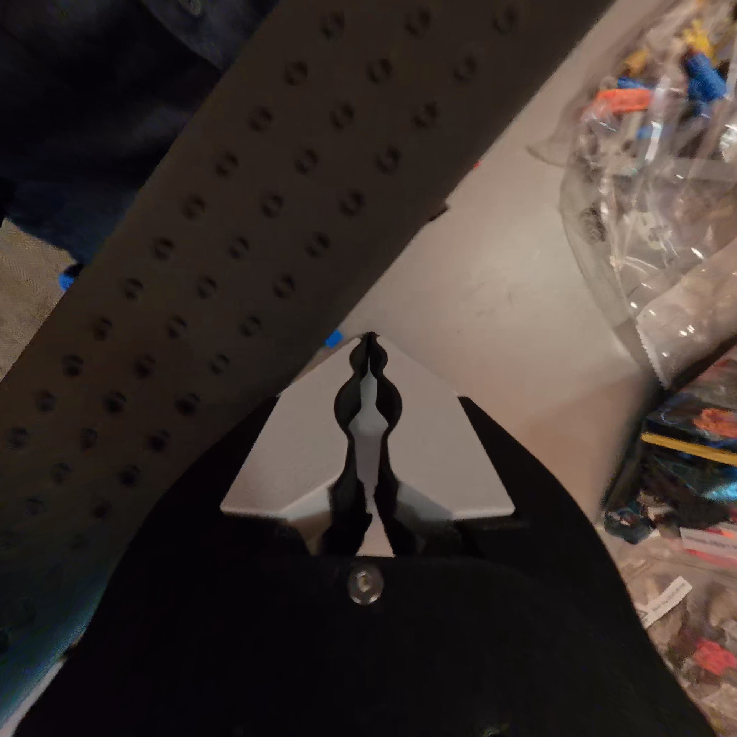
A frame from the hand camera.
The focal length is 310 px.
[request] Estimate how far from the lens the spot at pixel (364, 471) is. Reply in plain English.
[reply] About 6.5 inches from the camera.
[request] Estimate how far from the lens the spot at pixel (376, 178) is. Reply in plain English.
[reply] About 4.9 inches from the camera.
[request] Estimate how far from the lens the spot at pixel (412, 38) is. Reply in plain English.
[reply] About 4.6 inches from the camera.
[request] Estimate how far from the lens the spot at pixel (113, 351) is. Reply in plain English.
[reply] About 5.2 inches from the camera.
